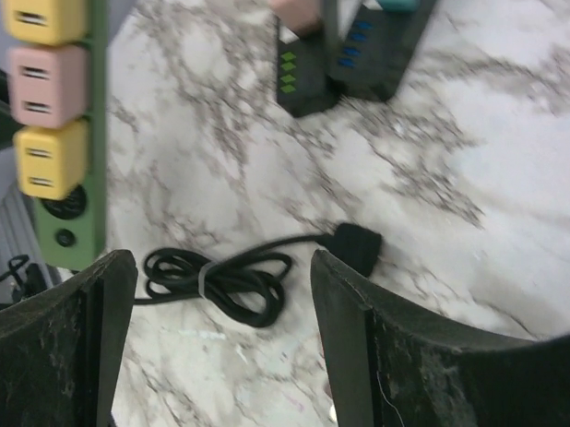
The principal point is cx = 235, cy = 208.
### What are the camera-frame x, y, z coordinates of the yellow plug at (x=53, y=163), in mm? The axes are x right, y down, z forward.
(-103, -25, 226)

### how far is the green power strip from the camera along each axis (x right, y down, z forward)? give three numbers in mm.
(-125, 10, 299)

